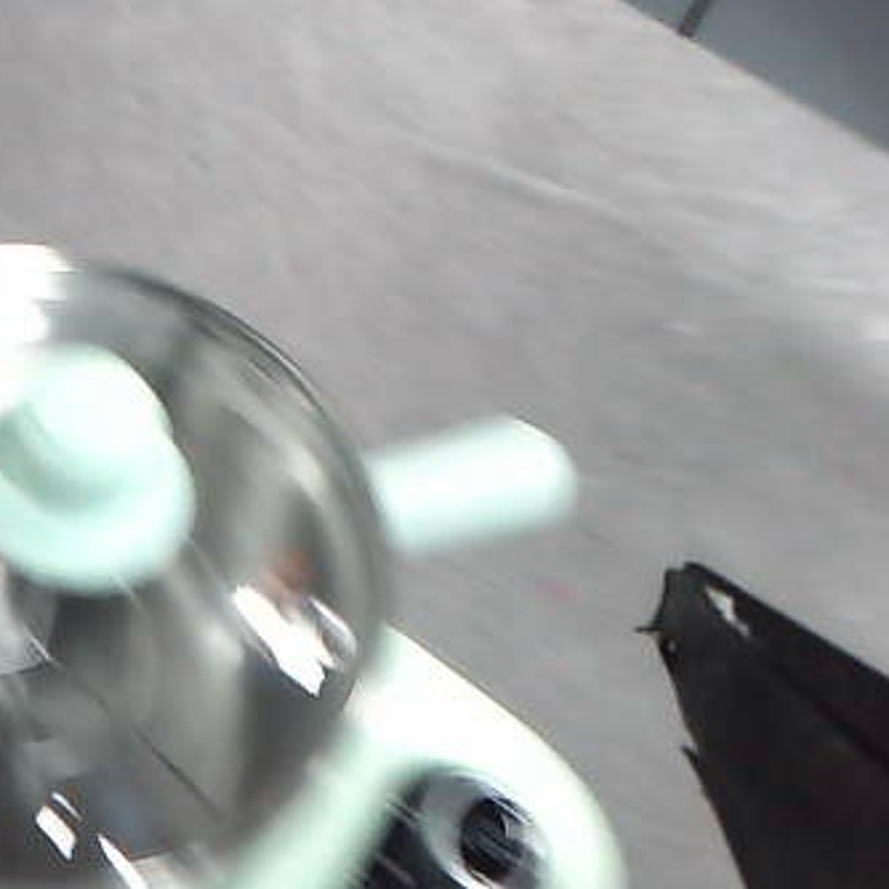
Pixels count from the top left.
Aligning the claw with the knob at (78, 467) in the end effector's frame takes 41 mm to the left and 42 mm down.
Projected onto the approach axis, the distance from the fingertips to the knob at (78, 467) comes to 111 mm.
